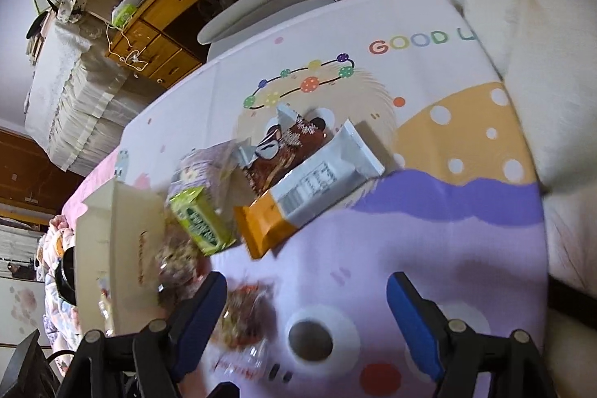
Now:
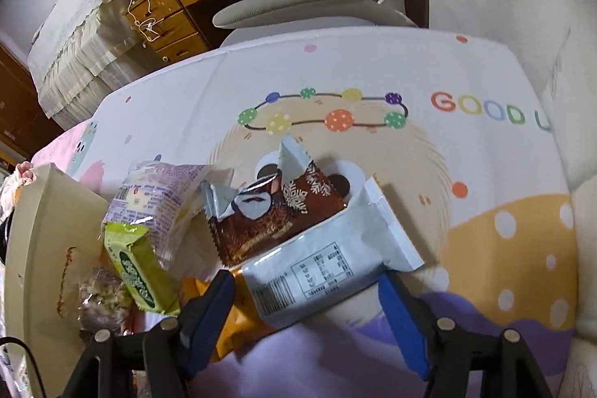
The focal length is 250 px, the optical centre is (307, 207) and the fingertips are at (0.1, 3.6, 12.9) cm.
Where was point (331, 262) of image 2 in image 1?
[323, 174]
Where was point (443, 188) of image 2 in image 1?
[386, 104]
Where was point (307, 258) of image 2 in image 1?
[308, 174]
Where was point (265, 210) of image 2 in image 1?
[276, 151]
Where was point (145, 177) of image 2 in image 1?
[191, 160]
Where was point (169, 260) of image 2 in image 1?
[221, 205]
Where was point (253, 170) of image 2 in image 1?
[263, 133]
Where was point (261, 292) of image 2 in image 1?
[283, 200]
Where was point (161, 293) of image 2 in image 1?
[220, 231]
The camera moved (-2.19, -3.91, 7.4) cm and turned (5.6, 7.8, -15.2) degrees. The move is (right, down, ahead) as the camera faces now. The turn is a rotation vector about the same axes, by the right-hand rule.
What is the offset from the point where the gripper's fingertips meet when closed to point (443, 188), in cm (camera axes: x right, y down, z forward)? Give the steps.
Match in image 1: (386, 104)
Lens distortion: large, but it has little effect on this depth
With the camera's turn undone = (386, 104) rotated by (-5.6, -7.8, 15.2) degrees = (368, 153)
Disparity in x = 368 - 443 = -75 px
Pixels from centre = 368 - 307 = 61 px
Depth = (focal length * move right - pixels from centre * move ahead) / disparity = (250 * (-2.19) - 61 * 7.4) / (-75) = (-547.5 - 451.4) / (-75) = -998.9 / (-75) = 13.3 cm
Right of the camera ~ 8.1 cm
Down from the camera ~ -1.1 cm
Offset = (right, down, depth) - fingertips = (8.1, -1.1, 13.3) - (0.1, 3.6, 12.9) = (8.0, -4.7, 0.4) cm
Is that point where the fingertips would close? no
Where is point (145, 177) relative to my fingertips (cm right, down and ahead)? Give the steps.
Match in image 1: (191, 160)
Lens distortion: too large to triangulate
Estimated depth ~ 14.9 cm
Right of the camera ~ -11.5 cm
Down from the camera ~ -2.1 cm
Offset = (right, down, depth) - fingertips = (-11.5, -2.1, 14.9) - (0.1, 3.6, 12.9) = (-11.6, -5.7, 2.0) cm
Is that point where the fingertips would close? no
